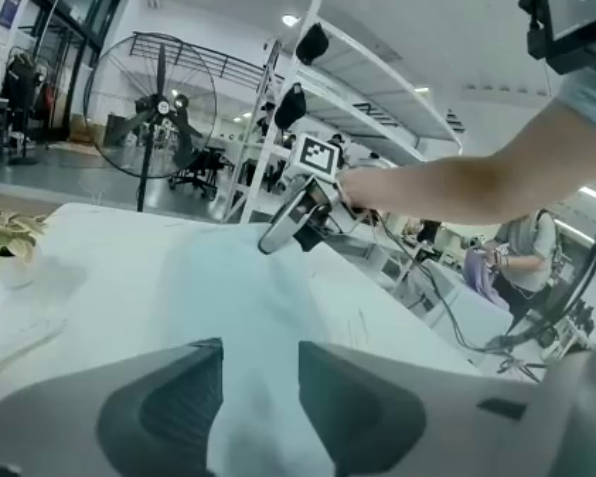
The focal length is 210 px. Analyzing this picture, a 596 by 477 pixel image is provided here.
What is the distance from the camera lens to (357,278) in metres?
0.52

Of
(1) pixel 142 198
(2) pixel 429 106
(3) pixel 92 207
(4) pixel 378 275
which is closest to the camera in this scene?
(3) pixel 92 207

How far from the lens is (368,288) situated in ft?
1.60

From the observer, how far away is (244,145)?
63.38 inches

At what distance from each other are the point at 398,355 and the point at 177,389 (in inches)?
12.74

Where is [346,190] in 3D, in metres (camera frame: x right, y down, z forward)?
(0.084, -0.083, 0.368)

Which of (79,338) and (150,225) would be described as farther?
(150,225)

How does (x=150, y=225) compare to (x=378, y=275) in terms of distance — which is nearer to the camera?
(x=150, y=225)

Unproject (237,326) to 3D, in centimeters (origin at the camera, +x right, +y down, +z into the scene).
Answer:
(-6.8, 10.2, 22.8)

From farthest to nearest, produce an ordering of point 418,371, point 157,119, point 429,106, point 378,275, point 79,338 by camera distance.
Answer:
point 378,275, point 429,106, point 157,119, point 79,338, point 418,371

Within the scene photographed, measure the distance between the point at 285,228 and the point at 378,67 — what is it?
162.4 cm

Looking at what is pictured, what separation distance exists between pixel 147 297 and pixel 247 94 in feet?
23.26

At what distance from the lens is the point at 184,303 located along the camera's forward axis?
8.87 inches

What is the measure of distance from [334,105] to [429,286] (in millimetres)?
1470

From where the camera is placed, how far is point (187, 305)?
22.5 centimetres

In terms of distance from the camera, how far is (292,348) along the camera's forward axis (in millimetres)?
233

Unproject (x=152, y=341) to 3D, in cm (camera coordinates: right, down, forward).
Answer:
(-13.4, 9.9, 16.0)

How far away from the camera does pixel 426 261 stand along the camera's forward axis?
1.79 m

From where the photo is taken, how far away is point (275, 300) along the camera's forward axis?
0.30 meters

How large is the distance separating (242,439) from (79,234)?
0.36 metres

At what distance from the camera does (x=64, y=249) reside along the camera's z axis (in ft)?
0.62

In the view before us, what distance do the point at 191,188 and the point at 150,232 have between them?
2601 mm

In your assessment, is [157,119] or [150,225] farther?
[157,119]
